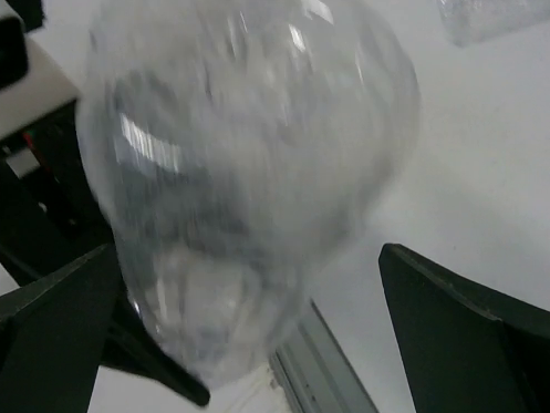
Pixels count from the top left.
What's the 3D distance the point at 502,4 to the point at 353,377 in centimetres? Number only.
38.0
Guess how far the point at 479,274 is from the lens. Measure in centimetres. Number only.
35.6
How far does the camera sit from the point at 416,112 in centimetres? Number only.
43.7
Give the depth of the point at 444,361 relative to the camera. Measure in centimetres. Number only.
10.5
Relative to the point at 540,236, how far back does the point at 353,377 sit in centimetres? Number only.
7.3
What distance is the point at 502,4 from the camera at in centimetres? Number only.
41.7
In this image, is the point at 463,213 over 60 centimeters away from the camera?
no
